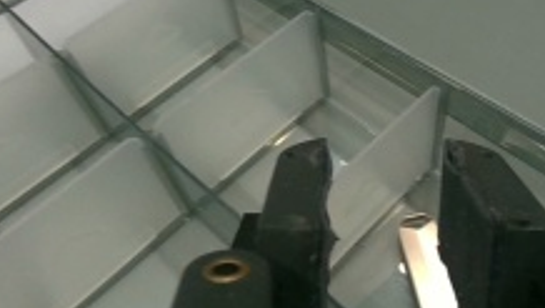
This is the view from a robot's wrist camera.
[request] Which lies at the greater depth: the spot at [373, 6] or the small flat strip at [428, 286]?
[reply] I think the spot at [373, 6].
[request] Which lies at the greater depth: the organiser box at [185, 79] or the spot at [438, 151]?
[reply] I think the organiser box at [185, 79].
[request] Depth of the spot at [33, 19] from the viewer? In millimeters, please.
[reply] 200 millimeters.
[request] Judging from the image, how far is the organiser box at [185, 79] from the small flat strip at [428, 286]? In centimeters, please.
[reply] I'd say 12.1 centimeters.
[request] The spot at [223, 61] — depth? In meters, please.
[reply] Roughly 0.220 meters.
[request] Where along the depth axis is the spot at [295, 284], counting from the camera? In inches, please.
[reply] The camera is 2.8 inches from the spot at [295, 284].
